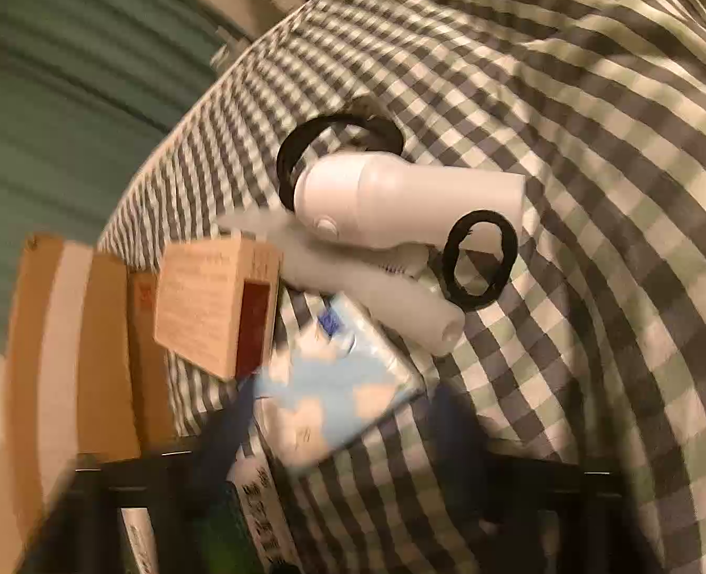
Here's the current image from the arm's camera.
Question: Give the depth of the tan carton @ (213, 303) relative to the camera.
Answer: ~150 mm

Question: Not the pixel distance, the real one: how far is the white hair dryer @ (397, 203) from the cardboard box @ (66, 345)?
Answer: ~211 mm

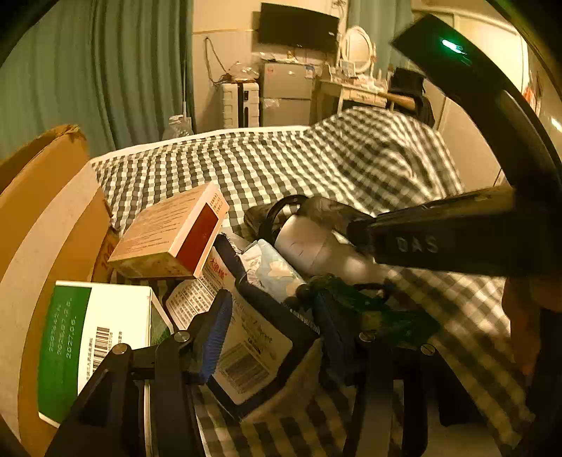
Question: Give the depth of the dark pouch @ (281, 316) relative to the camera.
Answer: ~102 mm

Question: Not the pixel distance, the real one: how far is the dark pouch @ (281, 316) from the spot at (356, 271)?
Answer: ~79 mm

